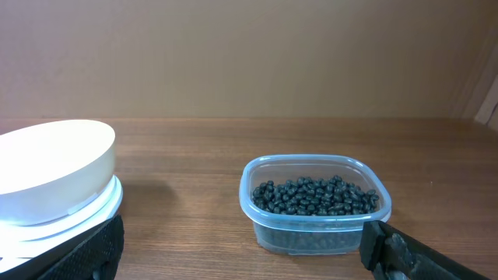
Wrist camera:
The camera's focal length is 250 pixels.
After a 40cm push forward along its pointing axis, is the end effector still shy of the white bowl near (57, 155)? no
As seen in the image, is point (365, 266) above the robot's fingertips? No.
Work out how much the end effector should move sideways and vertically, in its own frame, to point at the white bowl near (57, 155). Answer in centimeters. Shift 27.9cm to the left and 10.4cm down.
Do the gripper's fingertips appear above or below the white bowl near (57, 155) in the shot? The gripper's fingertips appear below the white bowl near (57, 155) in the shot.
